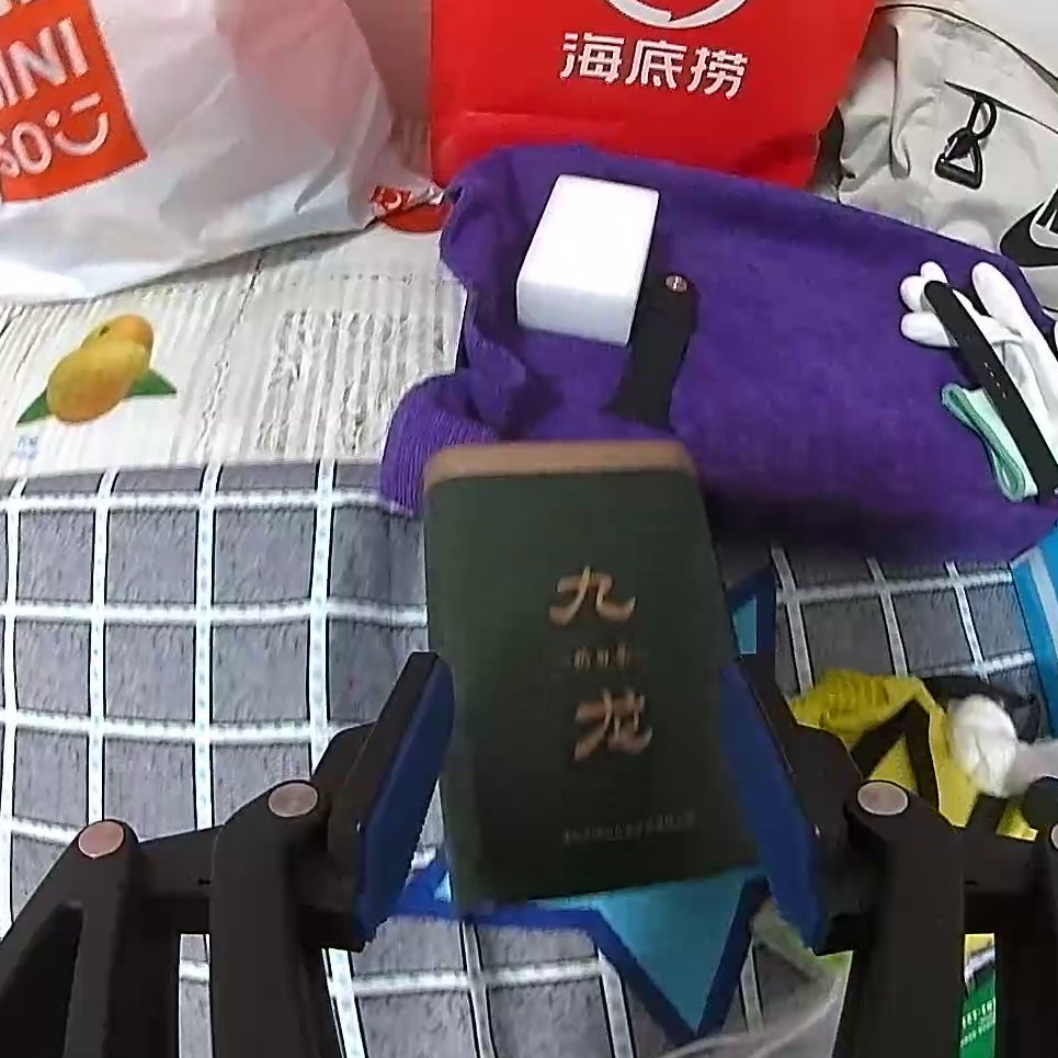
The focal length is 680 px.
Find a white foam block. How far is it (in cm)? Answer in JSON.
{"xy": [586, 263], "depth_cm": 27.3}
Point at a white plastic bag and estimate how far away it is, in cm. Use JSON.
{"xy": [104, 65], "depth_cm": 15.8}
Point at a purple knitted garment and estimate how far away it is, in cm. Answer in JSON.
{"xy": [817, 350], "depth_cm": 31.5}
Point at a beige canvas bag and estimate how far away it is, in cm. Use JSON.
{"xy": [1036, 174], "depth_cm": 32.7}
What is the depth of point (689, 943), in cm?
17.6
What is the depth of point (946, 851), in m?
0.06
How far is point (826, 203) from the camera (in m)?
0.34
